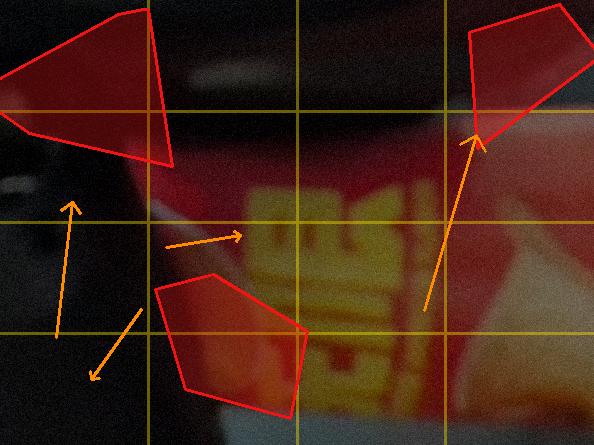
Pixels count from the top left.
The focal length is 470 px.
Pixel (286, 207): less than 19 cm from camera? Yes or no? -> yes
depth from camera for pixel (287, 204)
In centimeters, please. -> 8.1
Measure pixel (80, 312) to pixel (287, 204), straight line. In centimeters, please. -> 3.7
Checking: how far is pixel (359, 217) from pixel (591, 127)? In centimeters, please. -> 4.6
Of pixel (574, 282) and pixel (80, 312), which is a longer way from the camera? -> pixel (574, 282)
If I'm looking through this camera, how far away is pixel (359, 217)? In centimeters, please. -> 8.3
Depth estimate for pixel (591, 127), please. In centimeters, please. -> 9.0
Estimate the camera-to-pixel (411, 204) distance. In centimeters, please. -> 8.4
